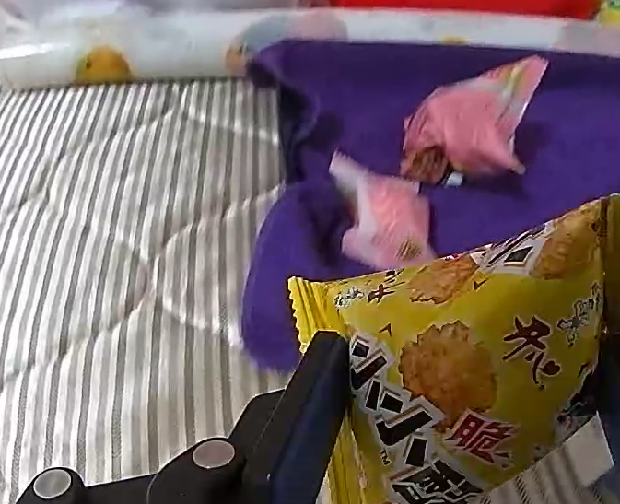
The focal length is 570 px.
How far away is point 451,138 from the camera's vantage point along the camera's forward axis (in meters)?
0.279

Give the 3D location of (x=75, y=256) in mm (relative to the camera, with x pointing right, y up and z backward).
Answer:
(-126, -5, -282)

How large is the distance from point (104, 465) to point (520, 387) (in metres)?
0.179

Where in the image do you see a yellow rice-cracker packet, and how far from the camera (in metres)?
(476, 358), 0.099 metres

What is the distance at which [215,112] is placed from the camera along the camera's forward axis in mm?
366

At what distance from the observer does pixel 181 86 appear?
38.9 centimetres

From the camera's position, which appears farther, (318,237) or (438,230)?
(438,230)

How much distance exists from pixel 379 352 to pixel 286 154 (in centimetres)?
19.1

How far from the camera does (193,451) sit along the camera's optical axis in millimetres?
84

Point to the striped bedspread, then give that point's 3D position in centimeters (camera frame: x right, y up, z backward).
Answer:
(48, 275), at (-13.7, -1.4, -27.2)

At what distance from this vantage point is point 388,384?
4.23 inches

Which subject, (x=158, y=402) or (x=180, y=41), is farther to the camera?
(x=180, y=41)

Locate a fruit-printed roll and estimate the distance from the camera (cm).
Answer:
[149, 45], 35.7 cm

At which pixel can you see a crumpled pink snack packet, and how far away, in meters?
(472, 128), 0.267 meters

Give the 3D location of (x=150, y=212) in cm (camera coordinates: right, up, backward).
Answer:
(-8.9, 2.0, -30.4)

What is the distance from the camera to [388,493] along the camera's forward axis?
10.9 centimetres

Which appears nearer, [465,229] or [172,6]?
[465,229]

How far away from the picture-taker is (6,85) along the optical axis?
36.2 cm

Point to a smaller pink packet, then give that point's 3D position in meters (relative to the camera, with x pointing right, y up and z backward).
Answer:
(384, 216), at (0.035, 0.017, -0.265)

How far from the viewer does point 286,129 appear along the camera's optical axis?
0.303 meters

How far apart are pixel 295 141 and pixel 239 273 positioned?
3.13 inches

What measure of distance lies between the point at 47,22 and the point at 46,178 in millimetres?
127
